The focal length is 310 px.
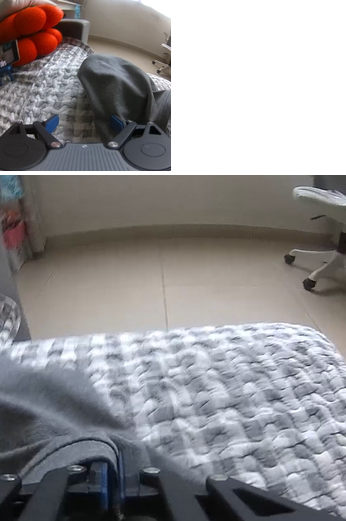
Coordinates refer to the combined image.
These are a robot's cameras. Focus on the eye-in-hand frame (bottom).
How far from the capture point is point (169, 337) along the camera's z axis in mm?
357

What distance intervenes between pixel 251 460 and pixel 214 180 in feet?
6.513

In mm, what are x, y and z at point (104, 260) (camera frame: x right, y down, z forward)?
(-377, -511, 1706)

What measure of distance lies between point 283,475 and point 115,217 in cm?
201.0

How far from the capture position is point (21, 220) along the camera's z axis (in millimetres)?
1665

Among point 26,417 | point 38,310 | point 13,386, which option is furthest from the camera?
point 38,310

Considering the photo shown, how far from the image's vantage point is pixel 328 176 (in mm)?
1343

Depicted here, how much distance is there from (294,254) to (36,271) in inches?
59.57

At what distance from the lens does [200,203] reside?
189.3 centimetres

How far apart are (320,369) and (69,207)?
1974mm

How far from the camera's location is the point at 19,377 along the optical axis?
21.0 centimetres

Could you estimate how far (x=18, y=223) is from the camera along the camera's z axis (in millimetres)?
1645

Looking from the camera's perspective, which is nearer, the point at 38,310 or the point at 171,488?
the point at 171,488

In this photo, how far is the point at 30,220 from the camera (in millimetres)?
1708

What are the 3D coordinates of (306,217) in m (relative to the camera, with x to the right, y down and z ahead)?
(0.993, -0.943, 1.933)

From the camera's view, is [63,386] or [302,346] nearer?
[63,386]

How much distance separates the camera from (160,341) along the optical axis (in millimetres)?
348

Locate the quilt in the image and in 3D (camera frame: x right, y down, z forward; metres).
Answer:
(257, 396), at (0.080, 0.043, 0.278)
